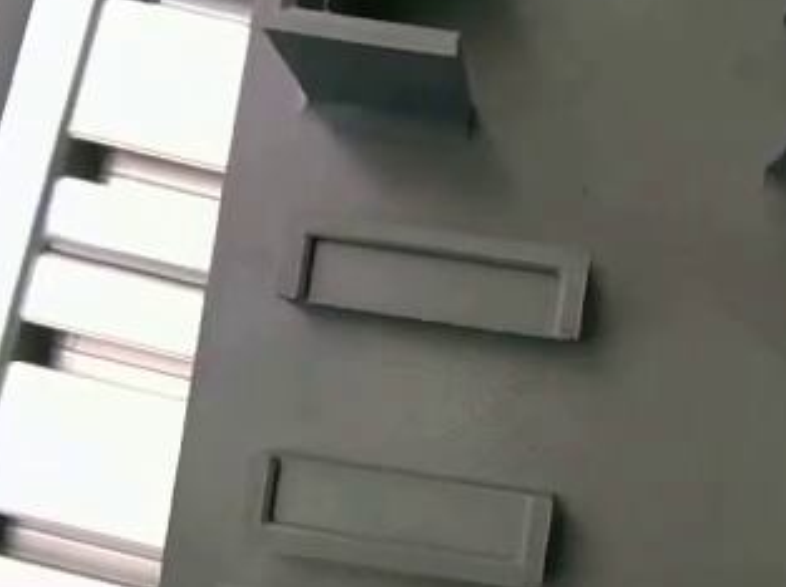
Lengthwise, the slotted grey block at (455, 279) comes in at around 6 cm.
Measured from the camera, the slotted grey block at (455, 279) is 19 cm away.
